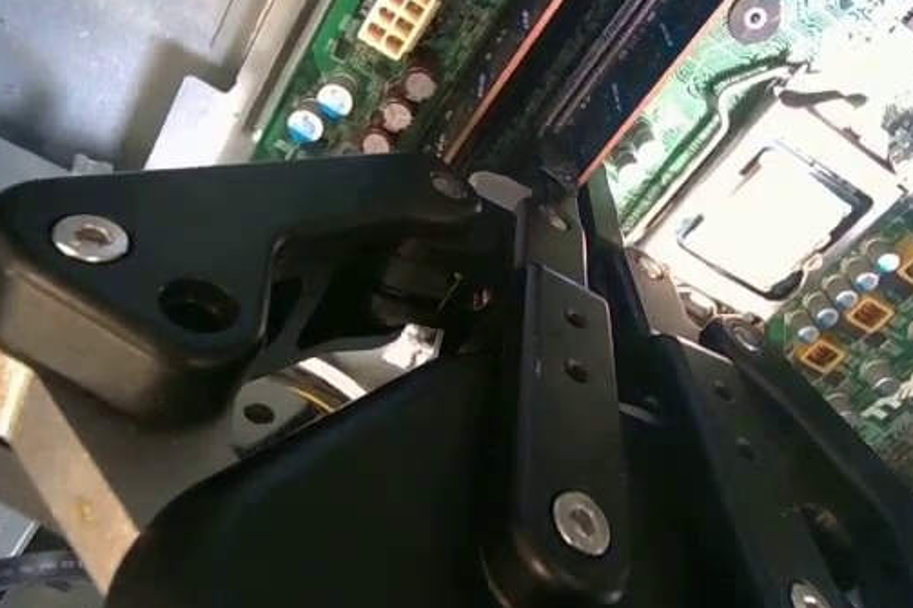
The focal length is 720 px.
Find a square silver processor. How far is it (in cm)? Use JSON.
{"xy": [788, 195], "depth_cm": 18.0}
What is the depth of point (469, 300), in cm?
11.0
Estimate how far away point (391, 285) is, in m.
0.105
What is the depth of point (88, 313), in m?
0.062
